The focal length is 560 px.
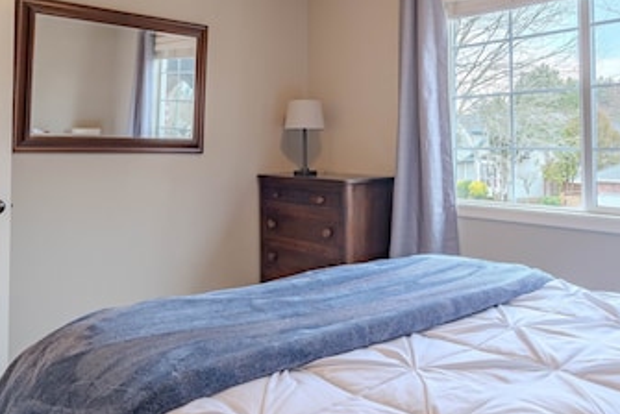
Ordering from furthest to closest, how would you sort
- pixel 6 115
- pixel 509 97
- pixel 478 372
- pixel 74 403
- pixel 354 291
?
pixel 509 97 → pixel 6 115 → pixel 354 291 → pixel 478 372 → pixel 74 403

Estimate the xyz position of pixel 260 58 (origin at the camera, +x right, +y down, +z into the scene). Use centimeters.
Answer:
(-33, -97, 363)

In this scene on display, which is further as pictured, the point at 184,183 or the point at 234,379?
the point at 184,183

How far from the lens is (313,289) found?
5.55 feet

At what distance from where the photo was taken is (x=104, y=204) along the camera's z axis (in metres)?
3.02

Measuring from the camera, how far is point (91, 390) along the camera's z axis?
3.37 feet

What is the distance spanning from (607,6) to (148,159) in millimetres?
2433

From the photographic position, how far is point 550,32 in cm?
284

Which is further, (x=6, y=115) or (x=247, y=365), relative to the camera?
(x=6, y=115)

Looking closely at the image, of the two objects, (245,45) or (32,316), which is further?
(245,45)

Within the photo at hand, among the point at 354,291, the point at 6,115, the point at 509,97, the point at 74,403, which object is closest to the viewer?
the point at 74,403

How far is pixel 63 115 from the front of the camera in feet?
9.20

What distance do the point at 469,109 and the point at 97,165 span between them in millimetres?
2068

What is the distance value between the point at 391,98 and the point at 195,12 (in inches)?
50.4

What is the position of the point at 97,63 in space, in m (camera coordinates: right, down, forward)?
(-1.13, -0.76, 2.91)

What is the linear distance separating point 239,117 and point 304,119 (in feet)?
1.35

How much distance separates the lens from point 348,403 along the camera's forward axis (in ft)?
3.39

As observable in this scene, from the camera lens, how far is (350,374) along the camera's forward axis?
1.17 meters

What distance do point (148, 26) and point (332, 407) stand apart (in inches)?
104

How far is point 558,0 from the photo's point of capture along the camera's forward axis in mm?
2772

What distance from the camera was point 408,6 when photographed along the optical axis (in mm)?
3107

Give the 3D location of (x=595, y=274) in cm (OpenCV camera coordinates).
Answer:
(129, 30, 266)

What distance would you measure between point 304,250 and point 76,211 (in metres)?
1.29
